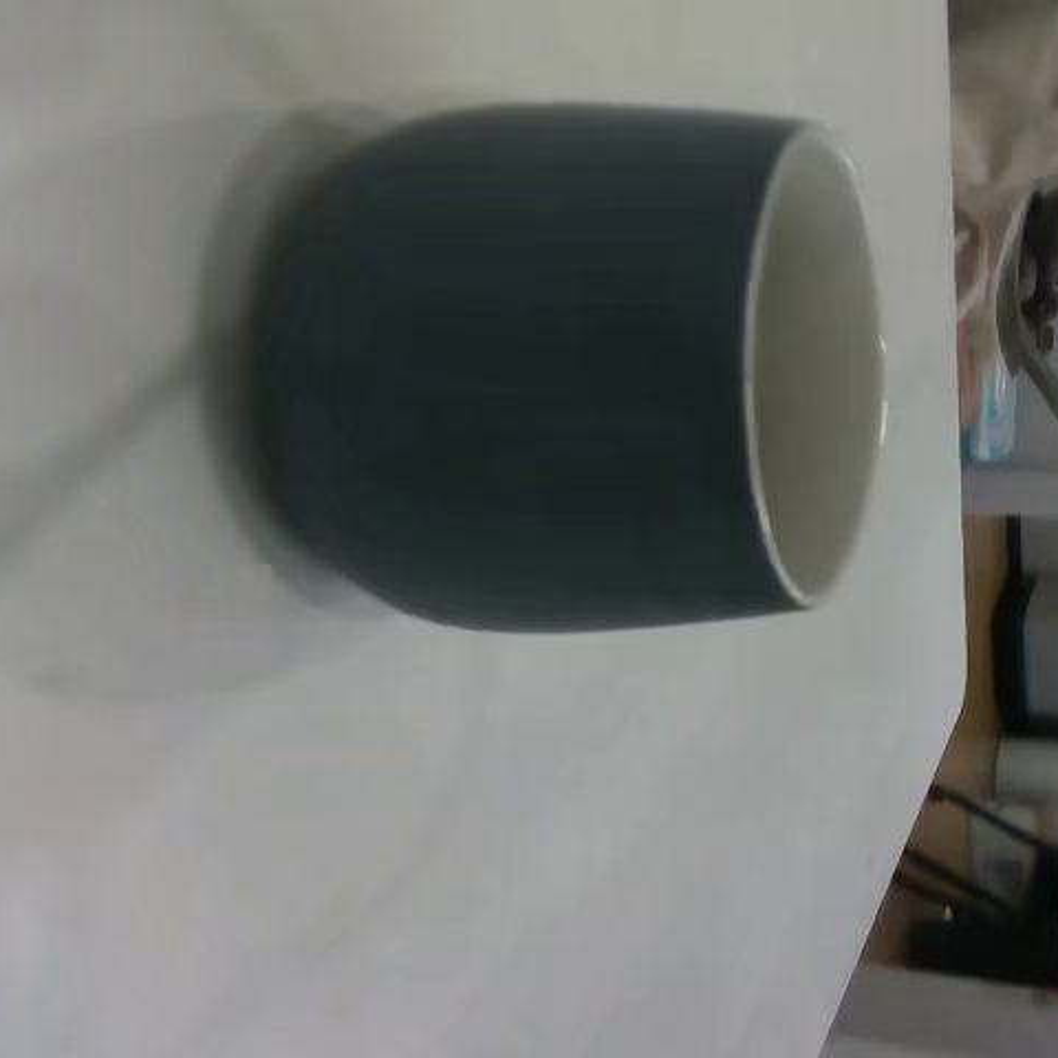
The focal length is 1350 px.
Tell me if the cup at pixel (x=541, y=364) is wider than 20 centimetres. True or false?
False
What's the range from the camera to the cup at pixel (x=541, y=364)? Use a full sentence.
The cup at pixel (x=541, y=364) is at a depth of 7.6 inches.
